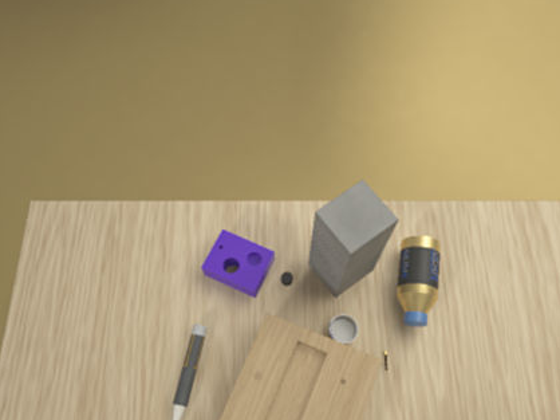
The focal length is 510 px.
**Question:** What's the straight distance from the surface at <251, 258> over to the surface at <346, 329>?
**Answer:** 162 millimetres

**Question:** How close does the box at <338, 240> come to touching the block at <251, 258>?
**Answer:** 47 millimetres

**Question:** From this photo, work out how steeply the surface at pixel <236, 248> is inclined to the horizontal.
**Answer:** 0°

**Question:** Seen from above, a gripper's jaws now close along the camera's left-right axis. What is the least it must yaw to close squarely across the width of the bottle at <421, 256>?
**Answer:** 10°

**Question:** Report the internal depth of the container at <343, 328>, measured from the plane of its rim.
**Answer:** 14 millimetres

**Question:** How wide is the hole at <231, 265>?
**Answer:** 23 millimetres

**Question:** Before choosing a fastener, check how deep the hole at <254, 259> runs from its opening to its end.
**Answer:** 9 millimetres

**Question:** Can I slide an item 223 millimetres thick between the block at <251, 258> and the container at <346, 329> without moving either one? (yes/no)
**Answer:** No

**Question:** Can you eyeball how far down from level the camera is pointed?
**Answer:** 64°

